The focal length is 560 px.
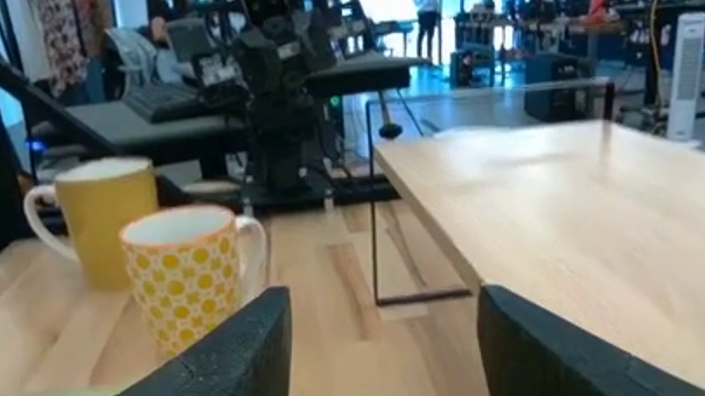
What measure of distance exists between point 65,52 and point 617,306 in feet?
15.395

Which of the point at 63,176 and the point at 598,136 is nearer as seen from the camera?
the point at 598,136

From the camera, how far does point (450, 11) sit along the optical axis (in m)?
4.784

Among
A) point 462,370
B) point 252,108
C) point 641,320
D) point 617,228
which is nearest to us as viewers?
point 641,320

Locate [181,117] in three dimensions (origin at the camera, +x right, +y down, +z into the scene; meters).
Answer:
(-0.334, -0.157, 1.102)

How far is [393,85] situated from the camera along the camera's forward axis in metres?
1.174

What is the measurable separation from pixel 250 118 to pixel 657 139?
0.468 meters

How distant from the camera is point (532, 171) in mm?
360

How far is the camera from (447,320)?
0.474 m

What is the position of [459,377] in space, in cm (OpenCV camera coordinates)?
(7.6, 12.8, 40.1)

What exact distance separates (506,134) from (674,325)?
0.286 metres

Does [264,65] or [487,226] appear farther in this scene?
[264,65]

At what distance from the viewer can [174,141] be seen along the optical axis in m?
0.992

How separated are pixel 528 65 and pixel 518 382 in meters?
4.947

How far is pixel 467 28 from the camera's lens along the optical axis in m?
4.786

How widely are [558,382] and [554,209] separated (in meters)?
0.232

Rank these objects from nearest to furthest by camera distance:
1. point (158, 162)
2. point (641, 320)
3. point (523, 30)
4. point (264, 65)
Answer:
1. point (641, 320)
2. point (264, 65)
3. point (158, 162)
4. point (523, 30)

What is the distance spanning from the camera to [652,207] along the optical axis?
11.19 inches

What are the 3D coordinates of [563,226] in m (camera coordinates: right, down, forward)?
(0.100, 0.014, 0.271)

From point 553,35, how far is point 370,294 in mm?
4616

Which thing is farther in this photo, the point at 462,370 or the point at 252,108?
the point at 252,108

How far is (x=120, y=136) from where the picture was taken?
1000 millimetres

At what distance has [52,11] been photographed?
4069 millimetres
